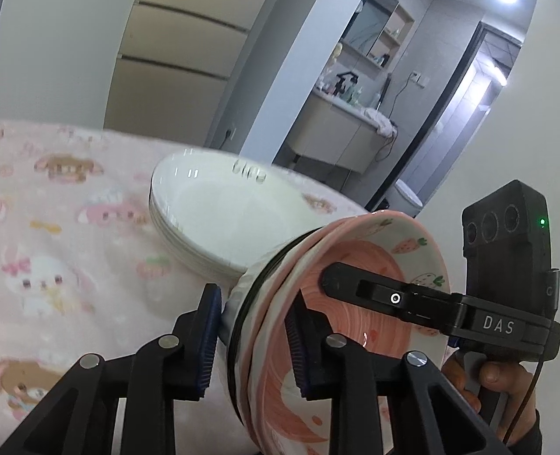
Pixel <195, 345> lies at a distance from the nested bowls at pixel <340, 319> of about 107 mm.
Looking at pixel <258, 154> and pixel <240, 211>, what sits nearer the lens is pixel <240, 211>.
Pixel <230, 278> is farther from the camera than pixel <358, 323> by 71 mm.
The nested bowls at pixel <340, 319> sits 159 mm from the camera.
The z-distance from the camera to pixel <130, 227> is 250 mm.
